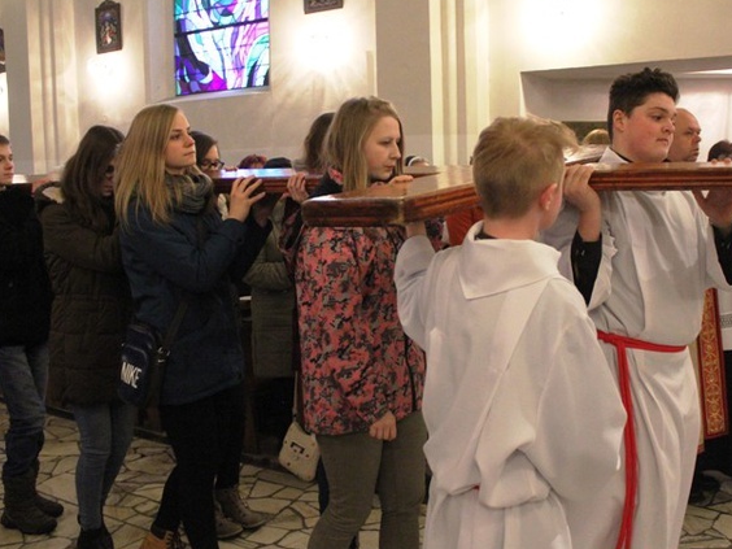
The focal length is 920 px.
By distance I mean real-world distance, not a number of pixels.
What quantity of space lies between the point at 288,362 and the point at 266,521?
81 cm

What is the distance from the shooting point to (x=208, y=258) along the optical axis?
310 centimetres

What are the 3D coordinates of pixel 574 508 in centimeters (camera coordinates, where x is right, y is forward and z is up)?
(54, 235, -60)

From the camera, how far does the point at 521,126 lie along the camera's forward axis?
6.51ft

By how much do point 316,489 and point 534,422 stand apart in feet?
10.1

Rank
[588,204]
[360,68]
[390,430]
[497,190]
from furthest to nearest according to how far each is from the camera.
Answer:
[360,68] → [390,430] → [588,204] → [497,190]

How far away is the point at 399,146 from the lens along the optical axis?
2.98m

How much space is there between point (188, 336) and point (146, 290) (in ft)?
0.74

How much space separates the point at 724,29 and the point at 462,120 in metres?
2.42

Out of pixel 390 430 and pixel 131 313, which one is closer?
pixel 390 430

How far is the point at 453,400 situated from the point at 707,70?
24.4 feet

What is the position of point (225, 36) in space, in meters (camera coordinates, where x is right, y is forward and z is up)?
(-1.75, 11.39, 2.95)

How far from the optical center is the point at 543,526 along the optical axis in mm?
1982

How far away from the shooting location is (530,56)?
8.62m

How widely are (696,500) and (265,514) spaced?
212 centimetres

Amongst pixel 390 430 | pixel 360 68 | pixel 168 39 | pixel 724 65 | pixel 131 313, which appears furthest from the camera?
pixel 168 39

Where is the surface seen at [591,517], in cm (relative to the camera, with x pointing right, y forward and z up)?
(63, 253, -67)

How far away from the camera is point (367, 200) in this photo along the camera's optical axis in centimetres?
189

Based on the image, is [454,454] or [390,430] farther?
[390,430]

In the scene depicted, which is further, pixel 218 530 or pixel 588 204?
pixel 218 530

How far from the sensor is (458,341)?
6.65ft

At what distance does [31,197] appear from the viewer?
4413 mm

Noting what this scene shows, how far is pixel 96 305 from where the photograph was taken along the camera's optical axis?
3723 mm
